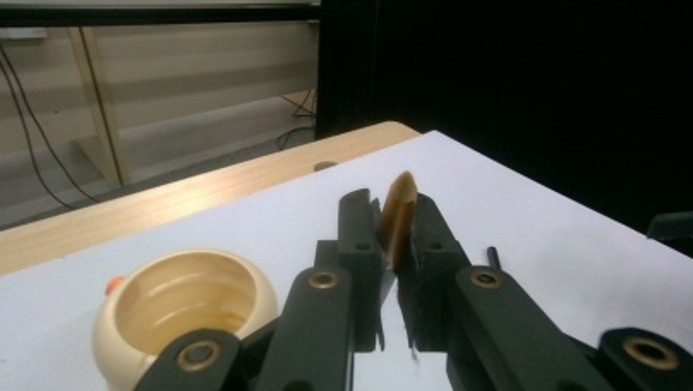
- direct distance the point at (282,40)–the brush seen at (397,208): 180.6 cm
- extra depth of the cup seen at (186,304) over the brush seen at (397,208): 17.5 cm
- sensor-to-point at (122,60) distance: 128.8 cm
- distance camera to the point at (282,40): 171.5 cm
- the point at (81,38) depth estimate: 116.5 cm
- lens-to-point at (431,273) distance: 7.8 cm
